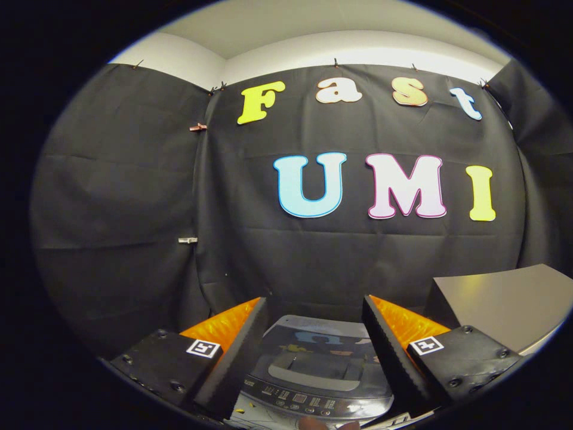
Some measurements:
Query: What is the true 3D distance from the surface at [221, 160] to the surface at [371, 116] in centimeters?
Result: 79.5 cm
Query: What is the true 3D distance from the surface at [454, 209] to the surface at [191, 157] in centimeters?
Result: 136.7 cm
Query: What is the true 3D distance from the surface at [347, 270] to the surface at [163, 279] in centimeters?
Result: 89.9 cm
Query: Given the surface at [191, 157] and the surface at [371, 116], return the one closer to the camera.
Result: the surface at [371, 116]
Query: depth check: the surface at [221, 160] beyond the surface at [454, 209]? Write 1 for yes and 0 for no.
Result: 1
